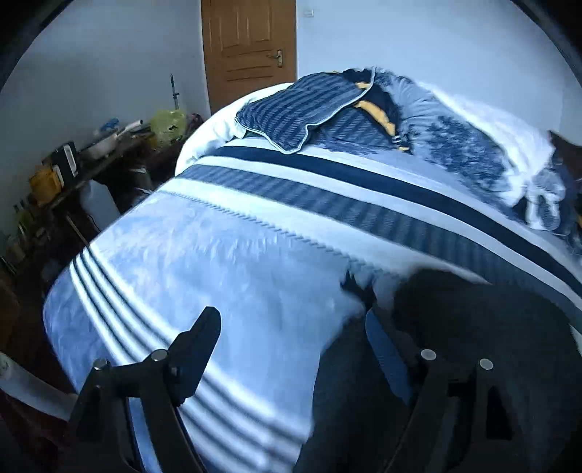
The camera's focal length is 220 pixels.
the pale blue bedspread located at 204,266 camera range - 0.319 m
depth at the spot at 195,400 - 0.183 m
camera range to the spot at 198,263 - 0.323 m
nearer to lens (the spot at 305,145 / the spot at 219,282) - the spot at 219,282
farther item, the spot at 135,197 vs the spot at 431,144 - the spot at 135,197
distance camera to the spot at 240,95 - 1.767 m
